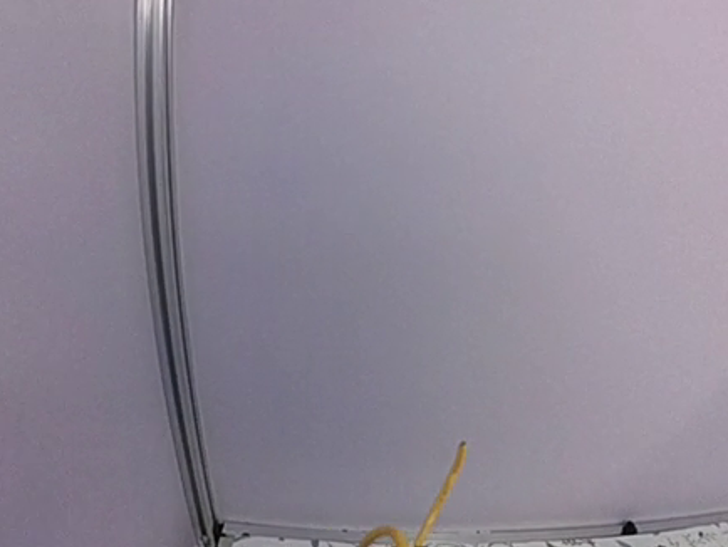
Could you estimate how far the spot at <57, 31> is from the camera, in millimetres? 370 mm
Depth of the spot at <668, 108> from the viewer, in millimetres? 533 mm
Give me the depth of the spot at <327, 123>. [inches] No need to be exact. 22 in
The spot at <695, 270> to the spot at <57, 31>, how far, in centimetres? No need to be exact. 69 cm
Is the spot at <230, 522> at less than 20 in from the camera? No
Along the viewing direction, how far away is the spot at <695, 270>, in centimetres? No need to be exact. 60 cm
